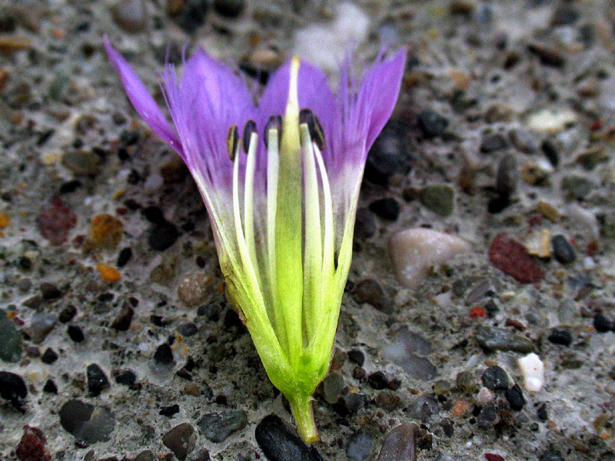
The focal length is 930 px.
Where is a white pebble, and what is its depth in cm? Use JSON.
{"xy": [421, 253], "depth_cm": 7.7}
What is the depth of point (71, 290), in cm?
7.5
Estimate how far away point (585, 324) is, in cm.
7.4
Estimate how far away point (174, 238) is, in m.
0.08
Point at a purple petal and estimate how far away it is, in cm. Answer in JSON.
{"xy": [141, 98], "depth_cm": 7.4}
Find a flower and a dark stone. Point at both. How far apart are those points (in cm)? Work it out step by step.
Flower: pixel (277, 194), depth ≈ 7.3 cm
Dark stone: pixel (87, 421), depth ≈ 6.9 cm
Offset across the image ≈ 2.2 cm
Depth offset = 7.3 - 6.9 = 0.4 cm
Straight-line distance = √(offset across the image² + depth offset²) = √(2.2² + 0.4²) = 2.2 cm
